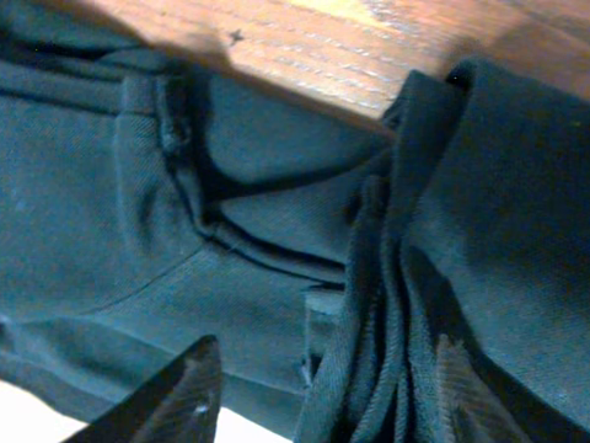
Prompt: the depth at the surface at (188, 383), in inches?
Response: 2.9 inches

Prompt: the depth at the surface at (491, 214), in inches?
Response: 4.2 inches

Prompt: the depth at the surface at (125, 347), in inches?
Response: 6.7 inches

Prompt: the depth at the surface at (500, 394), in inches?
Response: 2.5 inches

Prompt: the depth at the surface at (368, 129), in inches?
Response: 5.7 inches

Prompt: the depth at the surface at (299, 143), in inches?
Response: 5.7 inches

